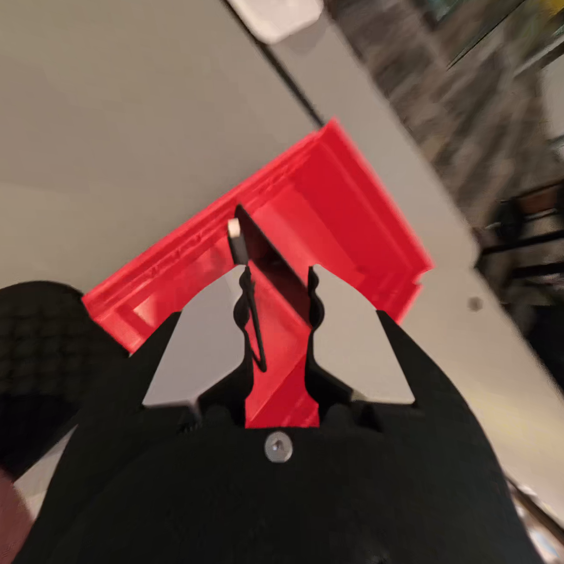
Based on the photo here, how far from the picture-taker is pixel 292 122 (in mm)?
359

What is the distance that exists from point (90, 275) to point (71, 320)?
47 mm

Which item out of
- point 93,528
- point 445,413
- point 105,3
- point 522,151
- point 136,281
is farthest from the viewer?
point 522,151

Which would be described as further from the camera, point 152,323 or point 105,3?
point 105,3

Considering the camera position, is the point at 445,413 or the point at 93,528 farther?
the point at 445,413

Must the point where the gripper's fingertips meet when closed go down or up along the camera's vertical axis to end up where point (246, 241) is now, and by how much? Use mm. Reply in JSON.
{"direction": "up", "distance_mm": 38}

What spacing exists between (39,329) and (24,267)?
0.062 m

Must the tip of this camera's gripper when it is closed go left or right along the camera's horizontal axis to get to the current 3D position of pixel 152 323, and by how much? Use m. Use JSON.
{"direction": "left", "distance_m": 0.134}

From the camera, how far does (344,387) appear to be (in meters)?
0.066

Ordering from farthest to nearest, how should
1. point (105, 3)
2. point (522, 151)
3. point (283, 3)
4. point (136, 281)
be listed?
point (522, 151), point (283, 3), point (105, 3), point (136, 281)

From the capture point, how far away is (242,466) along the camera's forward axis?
4.7cm

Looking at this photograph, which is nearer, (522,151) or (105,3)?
(105,3)

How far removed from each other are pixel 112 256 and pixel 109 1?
29.7 cm

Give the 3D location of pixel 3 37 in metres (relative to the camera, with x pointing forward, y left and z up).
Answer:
(0.229, 0.270, 0.236)

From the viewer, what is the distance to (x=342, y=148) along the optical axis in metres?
0.264

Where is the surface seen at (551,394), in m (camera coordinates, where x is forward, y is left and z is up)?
(0.661, -0.754, -0.313)

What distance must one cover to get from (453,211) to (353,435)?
60.8 cm

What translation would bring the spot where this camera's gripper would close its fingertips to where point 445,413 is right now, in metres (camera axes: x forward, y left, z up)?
(-0.085, -0.043, -0.040)

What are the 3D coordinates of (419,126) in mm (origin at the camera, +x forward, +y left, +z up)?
(1715, -996, 1126)

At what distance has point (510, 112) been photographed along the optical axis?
2380 mm

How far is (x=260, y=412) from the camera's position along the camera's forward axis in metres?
0.283

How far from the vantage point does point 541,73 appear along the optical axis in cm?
286.3

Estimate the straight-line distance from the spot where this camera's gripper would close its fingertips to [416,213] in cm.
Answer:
42.7

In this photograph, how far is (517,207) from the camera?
6.472 feet

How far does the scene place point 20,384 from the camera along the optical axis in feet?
0.629

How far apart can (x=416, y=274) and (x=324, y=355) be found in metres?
0.276

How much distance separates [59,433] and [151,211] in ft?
0.723
